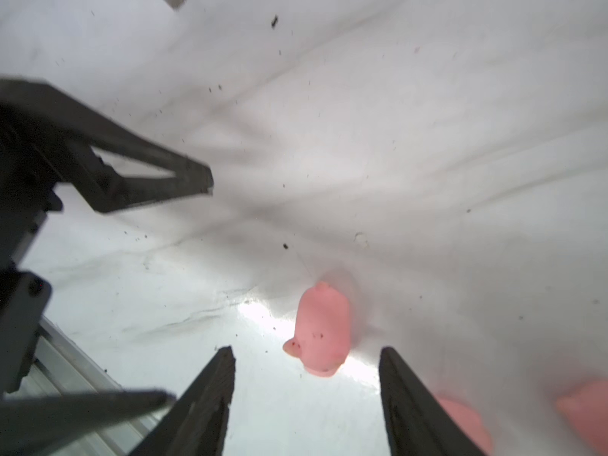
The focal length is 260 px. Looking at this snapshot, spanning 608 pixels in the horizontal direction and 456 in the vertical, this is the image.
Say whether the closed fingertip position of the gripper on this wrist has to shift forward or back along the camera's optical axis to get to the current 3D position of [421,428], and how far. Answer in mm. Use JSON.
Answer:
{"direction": "back", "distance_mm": 32}

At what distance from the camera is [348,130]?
0.530 feet

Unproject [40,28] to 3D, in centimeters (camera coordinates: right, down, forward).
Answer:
(-35.7, -25.3, 33.1)

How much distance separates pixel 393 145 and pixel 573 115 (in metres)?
0.08

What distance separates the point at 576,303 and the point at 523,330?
0.079 ft

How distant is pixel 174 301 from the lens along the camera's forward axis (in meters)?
0.21

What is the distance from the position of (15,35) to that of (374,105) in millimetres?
542

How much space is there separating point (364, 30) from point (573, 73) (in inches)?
4.44

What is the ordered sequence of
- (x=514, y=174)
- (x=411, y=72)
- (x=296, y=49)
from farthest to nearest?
(x=296, y=49) → (x=411, y=72) → (x=514, y=174)

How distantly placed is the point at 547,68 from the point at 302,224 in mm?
151

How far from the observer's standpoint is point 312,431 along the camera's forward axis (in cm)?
16.1

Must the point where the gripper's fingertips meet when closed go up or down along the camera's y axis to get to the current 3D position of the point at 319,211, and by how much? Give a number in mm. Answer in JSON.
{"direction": "up", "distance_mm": 56}

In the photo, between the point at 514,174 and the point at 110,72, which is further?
the point at 110,72

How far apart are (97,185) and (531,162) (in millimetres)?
223

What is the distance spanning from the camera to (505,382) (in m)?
0.13

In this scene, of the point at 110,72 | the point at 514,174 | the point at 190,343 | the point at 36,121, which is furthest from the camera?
the point at 110,72

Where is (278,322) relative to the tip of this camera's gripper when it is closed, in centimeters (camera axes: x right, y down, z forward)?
(-1.6, 1.3, 7.7)

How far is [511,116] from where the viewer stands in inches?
5.10

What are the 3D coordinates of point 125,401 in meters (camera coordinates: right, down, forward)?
(-0.050, 0.045, 0.074)

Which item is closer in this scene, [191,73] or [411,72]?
[411,72]

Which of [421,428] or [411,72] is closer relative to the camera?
[421,428]

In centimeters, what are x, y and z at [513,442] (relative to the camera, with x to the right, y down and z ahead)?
(9.8, 9.4, 12.5)

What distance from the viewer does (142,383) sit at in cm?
21.7

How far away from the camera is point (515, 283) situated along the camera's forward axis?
0.13 m

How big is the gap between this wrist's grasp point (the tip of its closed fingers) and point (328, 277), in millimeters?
69

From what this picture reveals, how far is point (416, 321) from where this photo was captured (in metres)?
0.14

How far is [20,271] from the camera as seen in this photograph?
0.11 meters
